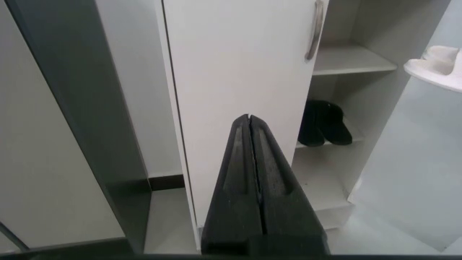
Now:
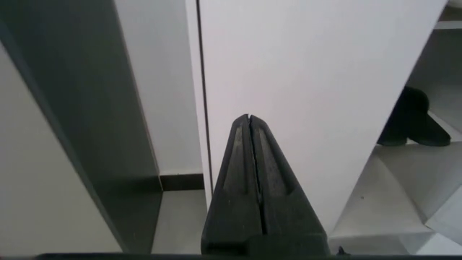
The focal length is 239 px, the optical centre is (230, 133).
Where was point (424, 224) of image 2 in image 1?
[346, 200]
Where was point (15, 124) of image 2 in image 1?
[55, 148]
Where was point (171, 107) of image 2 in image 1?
[155, 123]
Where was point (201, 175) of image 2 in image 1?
[181, 176]
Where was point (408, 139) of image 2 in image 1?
[325, 141]
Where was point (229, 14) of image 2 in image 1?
[192, 77]
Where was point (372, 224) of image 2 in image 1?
[311, 203]
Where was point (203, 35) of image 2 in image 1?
[177, 89]
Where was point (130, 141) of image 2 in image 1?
[125, 152]
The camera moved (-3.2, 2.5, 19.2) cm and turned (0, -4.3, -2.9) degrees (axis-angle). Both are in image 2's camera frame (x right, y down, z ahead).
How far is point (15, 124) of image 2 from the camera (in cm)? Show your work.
Same point in image 1: (55, 148)
Lens distortion: small
Corrected for the turn = (55, 148) rotated by (0, 4.3, 2.9) degrees = (81, 139)
Parallax in x = 81 - 15 = 66 px
Pixels from centre = 81 - 230 = -149 px
Depth = (focal length * move right - pixels from centre * move ahead) / parallax = (239 * (-3.2) - (-149) * 19.2) / 66 = (-764.8 - (-2860.8)) / 66 = 2096 / 66 = 31.8 cm
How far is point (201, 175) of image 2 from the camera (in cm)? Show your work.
Same point in image 1: (181, 176)
Lens distortion: small
Corrected for the turn = (181, 176) rotated by (0, 4.3, 2.9) degrees = (197, 173)
Parallax in x = 197 - 201 = -4 px, too small to triangulate
Depth by eye: about 82.9 cm
